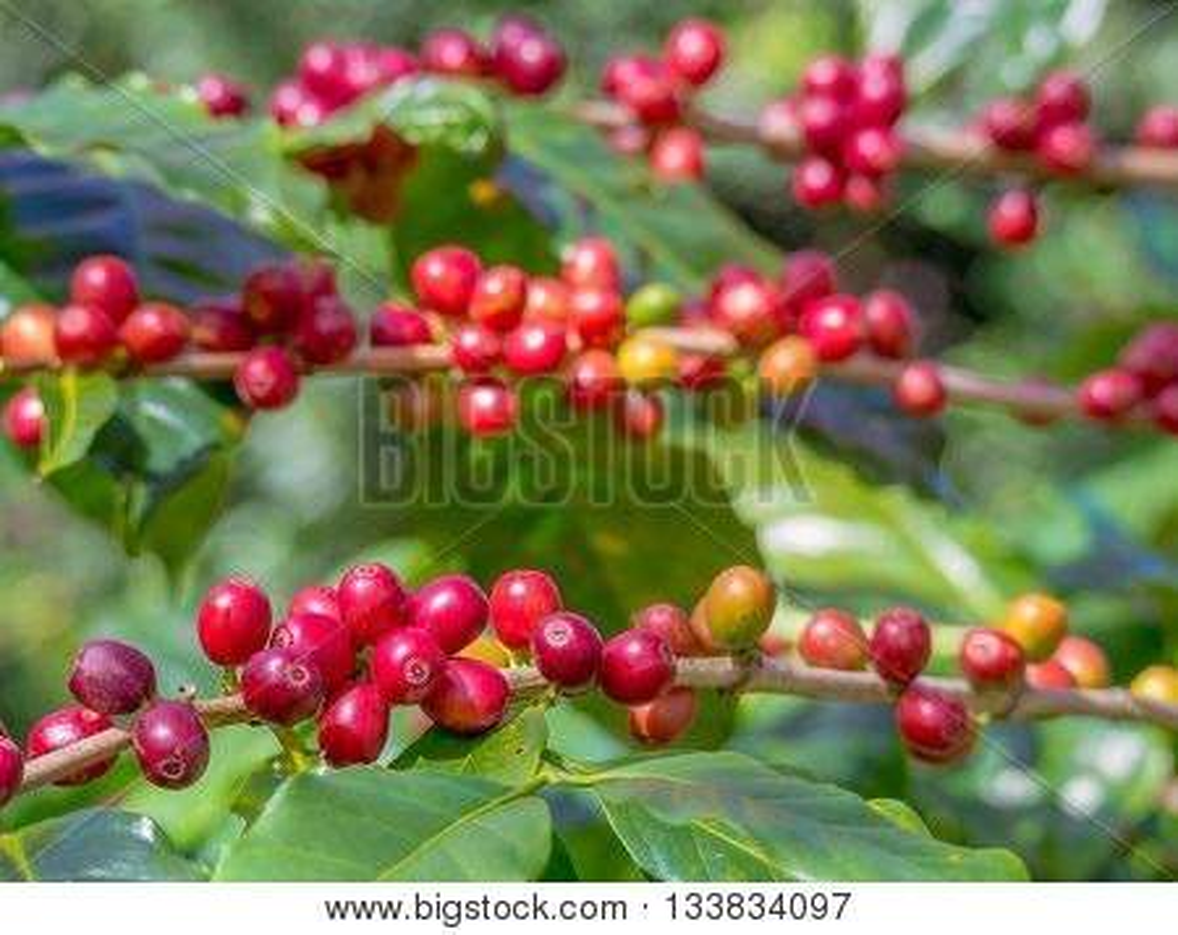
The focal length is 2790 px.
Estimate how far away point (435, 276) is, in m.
0.679
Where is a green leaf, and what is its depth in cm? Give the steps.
Location: (768, 828)
Opposite edges: (585, 781), (1024, 870)
Size in the image = √((1024 - 585)² + (870 - 781)²) = 448 px
Actual size ≈ 7.7 cm
Distance = focal length · actual size / size in the image = 2790 · 7.7 / 448 = 48.0 cm
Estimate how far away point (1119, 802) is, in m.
0.797
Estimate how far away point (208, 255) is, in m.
0.719
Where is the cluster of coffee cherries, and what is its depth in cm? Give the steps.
Location: (666, 98)
Opposite edges: (650, 163), (684, 22)
Size in the image = √((684 - 650)² + (163 - 22)²) = 145 px
Actual size ≈ 4.3 cm
Distance = focal length · actual size / size in the image = 2790 · 4.3 / 145 = 82.7 cm
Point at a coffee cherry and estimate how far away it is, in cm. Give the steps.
Location: (111, 677)
Opposite edges: (74, 669), (153, 687)
Size in the image = √((153 - 74)² + (687 - 669)²) = 81 px
Actual size ≈ 1.4 cm
Distance = focal length · actual size / size in the image = 2790 · 1.4 / 81 = 48.2 cm
